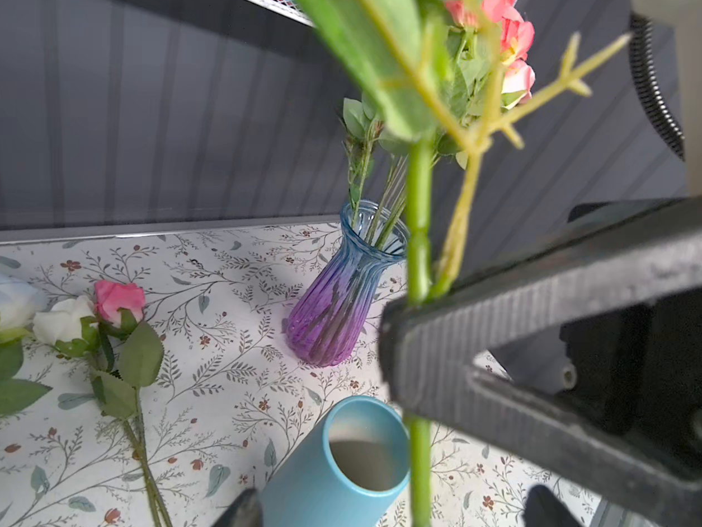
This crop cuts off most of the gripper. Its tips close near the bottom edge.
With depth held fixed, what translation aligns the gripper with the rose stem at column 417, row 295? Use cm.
Depth aside, aligning with the rose stem at column 417, row 295 needs a move of 0.5 cm right and 5.4 cm up.

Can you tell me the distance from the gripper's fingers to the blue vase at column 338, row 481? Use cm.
Distance from the fingertips to the blue vase at column 338, row 481: 16.3 cm.

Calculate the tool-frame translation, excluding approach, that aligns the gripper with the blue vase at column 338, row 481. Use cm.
Aligning the claw with the blue vase at column 338, row 481 in the gripper's own frame takes 3.3 cm left and 12.2 cm down.

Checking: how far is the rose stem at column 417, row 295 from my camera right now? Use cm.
In camera coordinates, the rose stem at column 417, row 295 has a depth of 7.3 cm.

